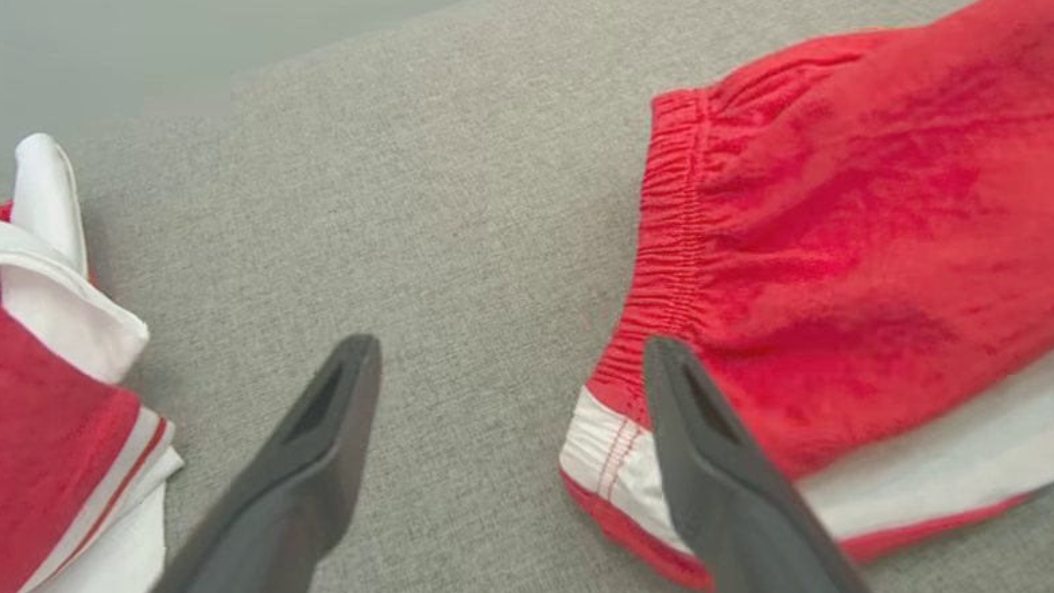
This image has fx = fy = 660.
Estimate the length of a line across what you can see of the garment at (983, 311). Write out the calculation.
Actual size ≈ 11.1 cm
Endpoints: (894, 30), (1039, 486)
Apparent size = √((1039 - 894)² + (486 - 30)²) = 478 px
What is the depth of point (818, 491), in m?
0.156
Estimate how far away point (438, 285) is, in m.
0.241
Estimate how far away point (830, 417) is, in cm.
13.9
